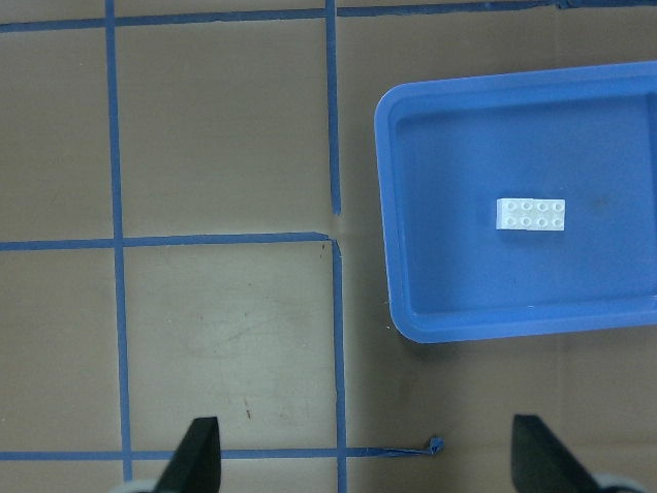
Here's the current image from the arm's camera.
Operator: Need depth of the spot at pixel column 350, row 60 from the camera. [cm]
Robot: 51.4
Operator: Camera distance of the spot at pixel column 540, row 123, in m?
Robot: 0.508
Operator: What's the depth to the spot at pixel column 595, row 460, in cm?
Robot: 52.0
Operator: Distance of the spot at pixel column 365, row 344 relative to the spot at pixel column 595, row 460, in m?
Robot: 0.284
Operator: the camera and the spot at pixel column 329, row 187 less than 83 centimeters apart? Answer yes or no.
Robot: yes
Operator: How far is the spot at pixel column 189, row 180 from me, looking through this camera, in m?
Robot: 0.526
